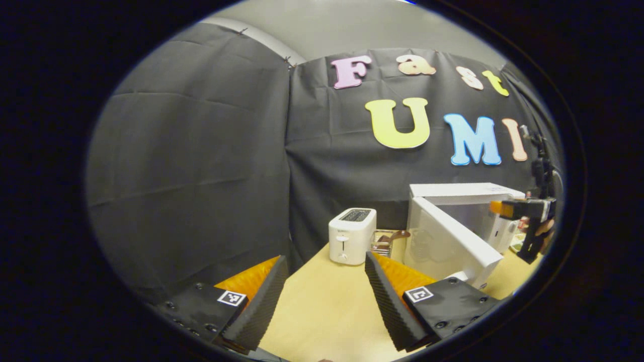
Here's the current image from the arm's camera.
- Please determine whether the spot at 266,78 is closer to the camera than the spot at 232,245.
- no
- please estimate depth for the spot at 242,170
I need it in cm.
- 65.8 cm
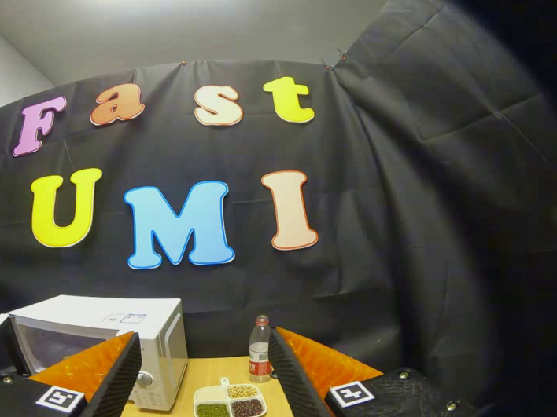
- Please determine whether the spot at 328,61 is closer to the camera than the spot at 403,262.
- no
- please estimate depth for the spot at 319,166
I need it in cm.
- 91.1 cm
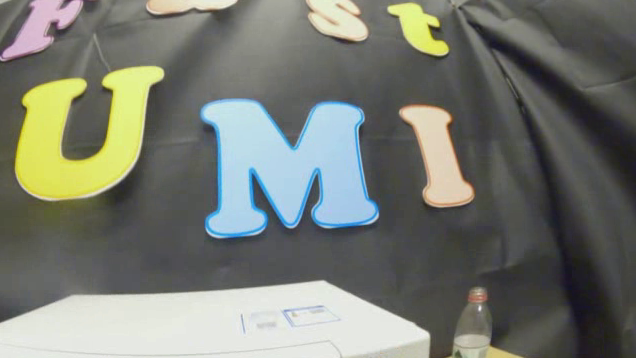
- Please determine whether the spot at 535,108 is closer to the camera than the spot at 353,78.
- no
- please estimate depth for the spot at 65,148
I need it in cm.
- 50.1 cm
